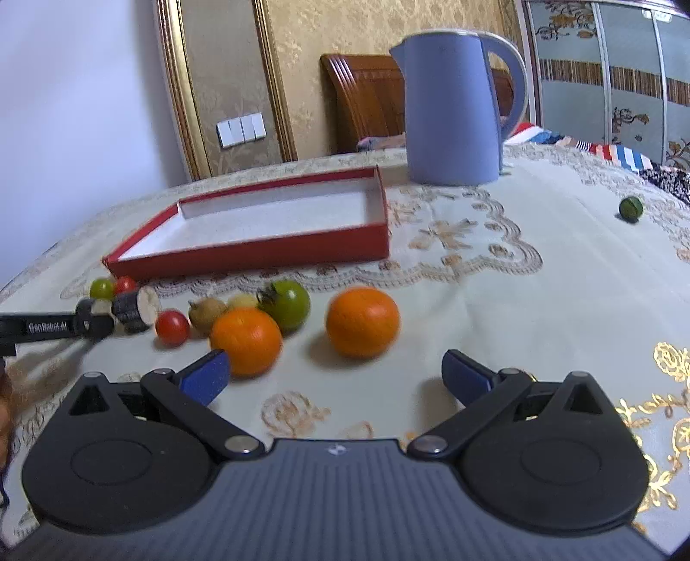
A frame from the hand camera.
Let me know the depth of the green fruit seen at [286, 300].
I'd estimate 20.1 centimetres.
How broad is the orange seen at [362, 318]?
Probably around 4.2 centimetres.
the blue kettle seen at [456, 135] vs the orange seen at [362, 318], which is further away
It would be the blue kettle.
